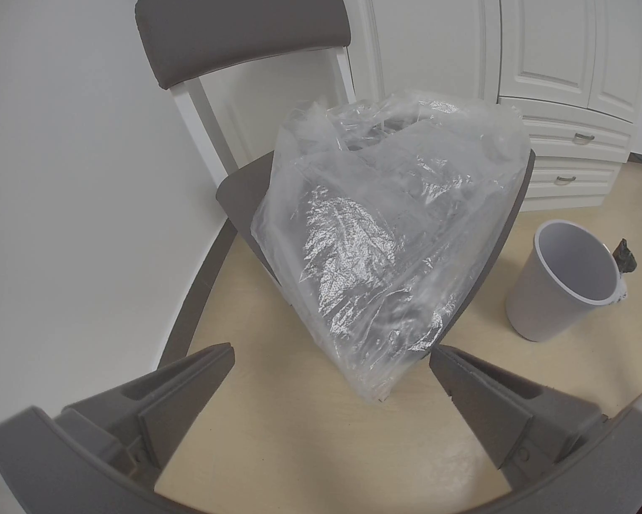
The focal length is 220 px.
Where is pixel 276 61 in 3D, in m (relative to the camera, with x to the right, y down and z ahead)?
(-0.113, -0.471, 0.400)

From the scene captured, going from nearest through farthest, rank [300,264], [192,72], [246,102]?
1. [300,264]
2. [192,72]
3. [246,102]

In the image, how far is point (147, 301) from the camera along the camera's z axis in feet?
1.694

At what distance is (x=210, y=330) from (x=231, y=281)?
19.4 centimetres

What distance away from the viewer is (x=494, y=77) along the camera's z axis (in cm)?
34.4

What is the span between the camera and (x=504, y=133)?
183 mm

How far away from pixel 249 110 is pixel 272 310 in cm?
58.9

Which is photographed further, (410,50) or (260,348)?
(260,348)

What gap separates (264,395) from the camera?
0.498 m

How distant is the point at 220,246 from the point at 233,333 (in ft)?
1.259

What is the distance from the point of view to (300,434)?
42.1 cm

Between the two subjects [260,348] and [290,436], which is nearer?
[290,436]

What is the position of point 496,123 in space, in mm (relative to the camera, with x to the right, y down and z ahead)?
(230, -171, 200)

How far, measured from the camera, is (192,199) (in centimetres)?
71.5

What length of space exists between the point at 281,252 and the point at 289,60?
54.6cm

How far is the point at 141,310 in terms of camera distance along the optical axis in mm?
492

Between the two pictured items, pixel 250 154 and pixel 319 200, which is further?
pixel 250 154

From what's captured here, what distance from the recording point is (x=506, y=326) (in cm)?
44.5

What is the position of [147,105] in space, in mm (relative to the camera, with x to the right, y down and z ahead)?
(-552, -461, 470)

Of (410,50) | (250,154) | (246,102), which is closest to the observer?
(410,50)

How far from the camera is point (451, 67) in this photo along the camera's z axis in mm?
358

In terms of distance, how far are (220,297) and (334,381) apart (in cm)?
49.4

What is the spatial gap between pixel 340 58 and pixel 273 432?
2.821 feet
